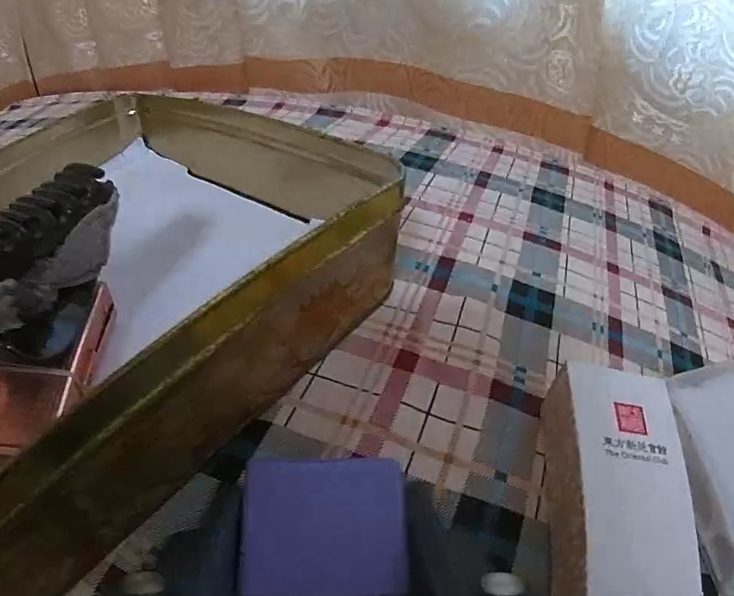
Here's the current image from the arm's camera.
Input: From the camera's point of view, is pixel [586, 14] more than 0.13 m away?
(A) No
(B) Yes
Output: (B) Yes
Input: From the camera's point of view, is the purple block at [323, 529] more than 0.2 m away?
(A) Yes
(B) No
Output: (B) No
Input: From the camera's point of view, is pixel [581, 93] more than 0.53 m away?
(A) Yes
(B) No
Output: (B) No
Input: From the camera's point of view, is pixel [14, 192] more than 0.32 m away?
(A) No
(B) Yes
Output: (A) No
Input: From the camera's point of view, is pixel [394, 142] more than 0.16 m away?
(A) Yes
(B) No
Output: (A) Yes
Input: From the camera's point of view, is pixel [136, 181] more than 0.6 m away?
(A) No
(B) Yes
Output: (A) No
